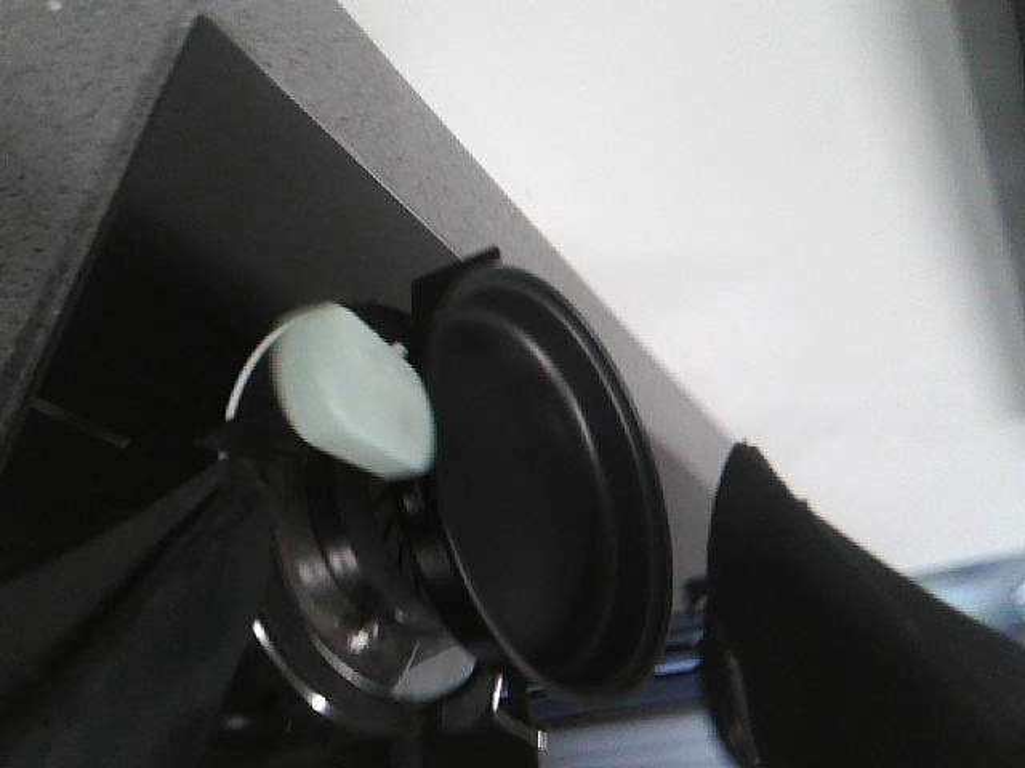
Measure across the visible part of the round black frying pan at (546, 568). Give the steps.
Physical size ~ 15.3 cm
Edges: (498, 267), (567, 696)
Apparent size = sqrt((567 - 498)**2 + (696 - 267)**2) = 435 px
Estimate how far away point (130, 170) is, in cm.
27.7
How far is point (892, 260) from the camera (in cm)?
60.3
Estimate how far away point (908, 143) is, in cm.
50.8
